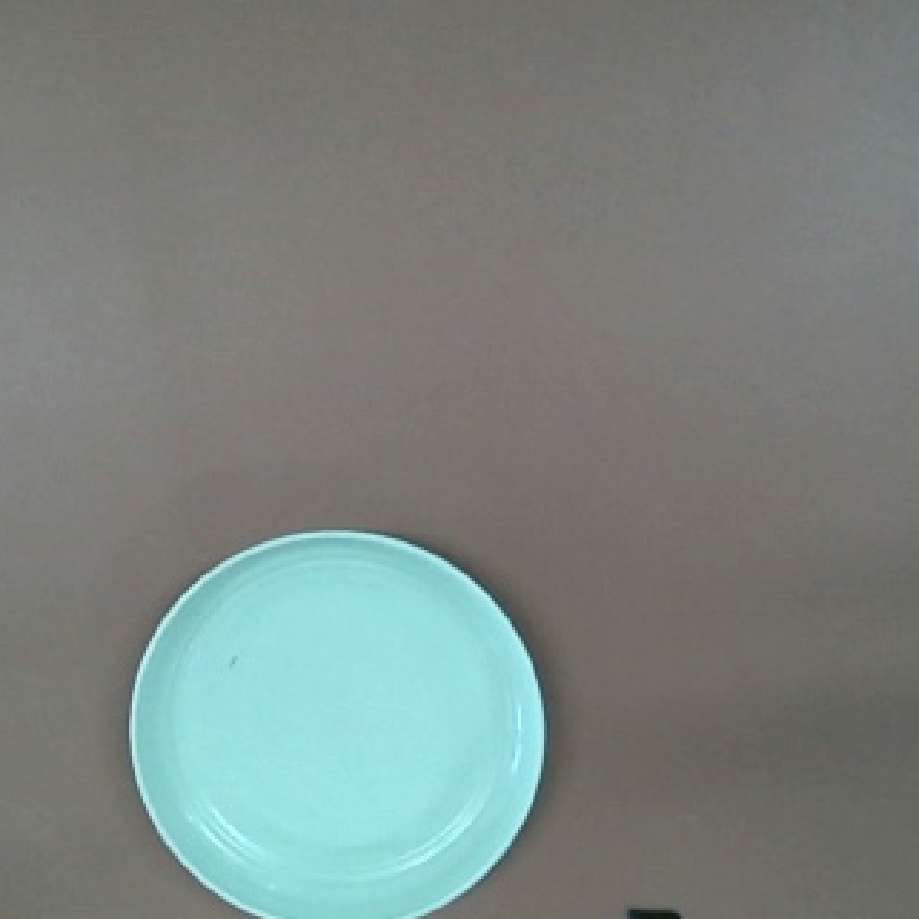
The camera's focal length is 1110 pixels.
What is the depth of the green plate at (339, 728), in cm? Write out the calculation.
True span ~ 20.0 cm
Opposite edges: (130, 732), (545, 732)
Span in the image = 545 - 130 = 415 px
Distance = focal length * true span / span in the image = 1110 * 20.0 / 415 = 53.5 cm
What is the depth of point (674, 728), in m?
0.547
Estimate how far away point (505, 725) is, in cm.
53.9
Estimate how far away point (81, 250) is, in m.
0.531
